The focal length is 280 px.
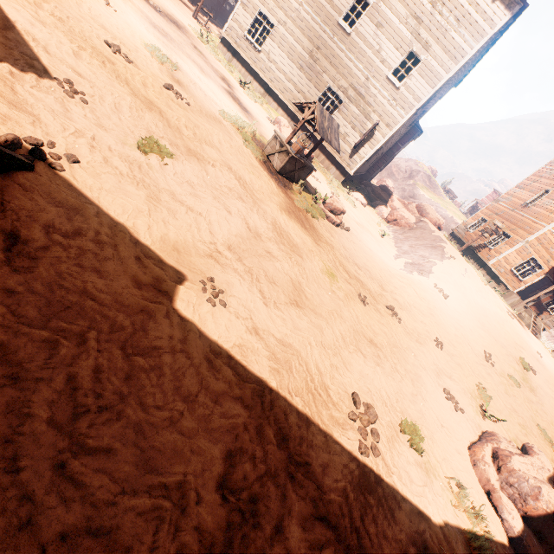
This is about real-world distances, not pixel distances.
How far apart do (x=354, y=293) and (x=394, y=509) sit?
4782 millimetres

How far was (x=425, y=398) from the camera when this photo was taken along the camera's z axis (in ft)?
21.1

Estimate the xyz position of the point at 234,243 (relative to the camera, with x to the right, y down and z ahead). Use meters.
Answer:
(-0.73, -0.57, 4.70)

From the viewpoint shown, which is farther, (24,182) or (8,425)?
(24,182)

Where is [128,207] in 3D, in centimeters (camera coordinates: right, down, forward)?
(-187, -88, 348)

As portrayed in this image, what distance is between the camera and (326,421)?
358 cm

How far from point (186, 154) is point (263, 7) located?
17.2 metres

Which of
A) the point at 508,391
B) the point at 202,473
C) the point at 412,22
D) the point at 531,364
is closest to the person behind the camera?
the point at 202,473

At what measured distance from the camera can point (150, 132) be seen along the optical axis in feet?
16.7

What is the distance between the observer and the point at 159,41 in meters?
9.41

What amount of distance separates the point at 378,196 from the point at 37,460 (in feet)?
86.7

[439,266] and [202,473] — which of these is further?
[439,266]

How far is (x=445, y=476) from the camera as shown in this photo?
4.82m

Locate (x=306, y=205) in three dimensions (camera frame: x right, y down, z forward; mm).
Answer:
(1005, -2403, 9320)

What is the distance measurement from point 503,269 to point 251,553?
25.3m

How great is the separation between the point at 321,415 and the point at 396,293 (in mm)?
7515

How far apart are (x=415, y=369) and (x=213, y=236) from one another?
6058mm

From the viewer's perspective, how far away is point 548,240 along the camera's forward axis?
62.5ft

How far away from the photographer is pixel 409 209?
24219 mm

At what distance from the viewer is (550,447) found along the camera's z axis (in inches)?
359

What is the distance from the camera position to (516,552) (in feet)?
16.3

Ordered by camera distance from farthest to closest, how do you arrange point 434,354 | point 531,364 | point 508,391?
1. point 531,364
2. point 508,391
3. point 434,354

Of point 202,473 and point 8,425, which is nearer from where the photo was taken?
point 8,425
